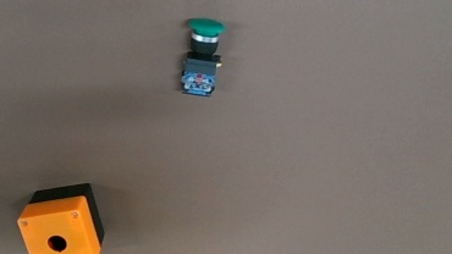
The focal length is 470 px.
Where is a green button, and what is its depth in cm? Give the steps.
Pixel: (205, 27)
Edge pixels: (191, 27), (225, 27)
Size in pixels = 225 - 191 = 34 px
True size ≈ 3.6 cm
Depth = focal length × true size / size in pixels = 470 × 3.6 / 34 = 49.8 cm
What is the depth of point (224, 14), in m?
0.510
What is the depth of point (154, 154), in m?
0.568
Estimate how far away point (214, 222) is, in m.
0.602
